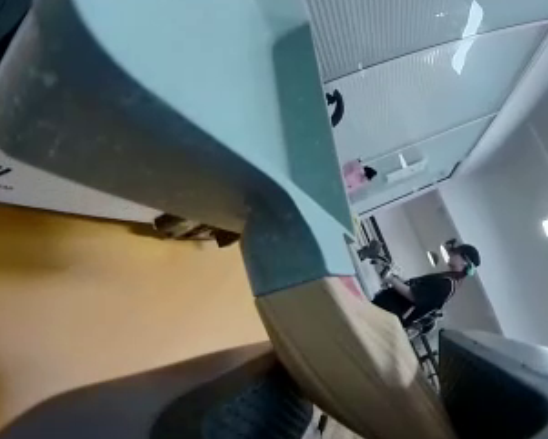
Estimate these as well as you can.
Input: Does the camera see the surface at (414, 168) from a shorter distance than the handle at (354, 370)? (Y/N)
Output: N
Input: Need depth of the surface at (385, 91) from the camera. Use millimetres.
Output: 1330
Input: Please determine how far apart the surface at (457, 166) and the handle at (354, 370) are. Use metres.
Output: 3.721
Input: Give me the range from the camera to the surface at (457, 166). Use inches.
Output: 114.9
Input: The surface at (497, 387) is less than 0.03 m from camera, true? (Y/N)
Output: N
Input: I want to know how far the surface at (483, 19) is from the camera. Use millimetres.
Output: 834
